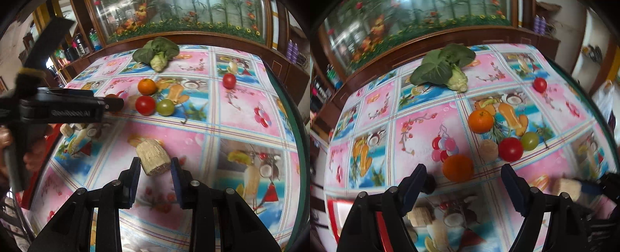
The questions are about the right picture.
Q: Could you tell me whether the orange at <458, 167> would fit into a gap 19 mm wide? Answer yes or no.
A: no
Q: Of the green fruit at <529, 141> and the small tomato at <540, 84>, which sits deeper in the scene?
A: small tomato
